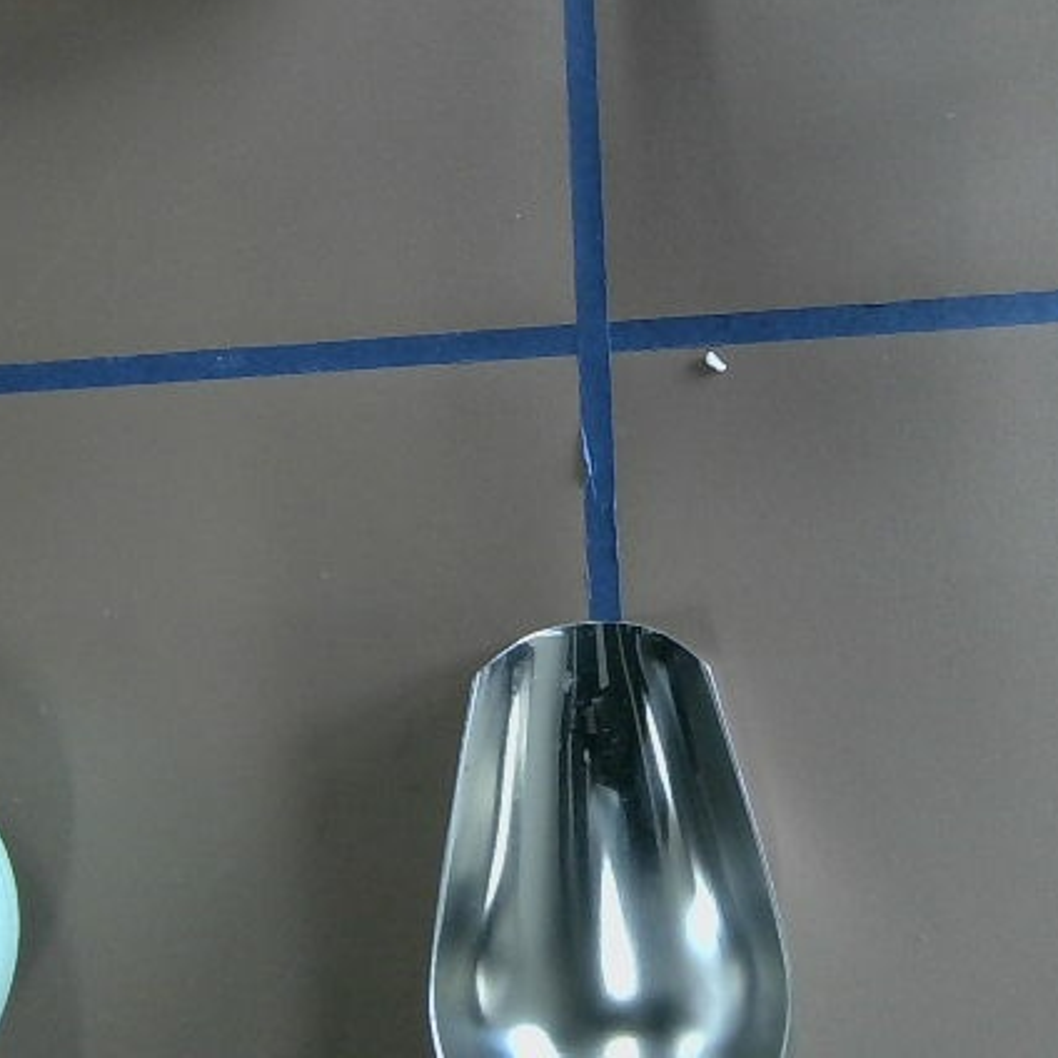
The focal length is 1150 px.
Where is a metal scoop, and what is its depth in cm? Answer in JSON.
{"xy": [607, 907], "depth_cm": 32.6}
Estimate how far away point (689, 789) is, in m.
0.332
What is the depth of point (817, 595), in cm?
35.3
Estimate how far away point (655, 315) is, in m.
0.366
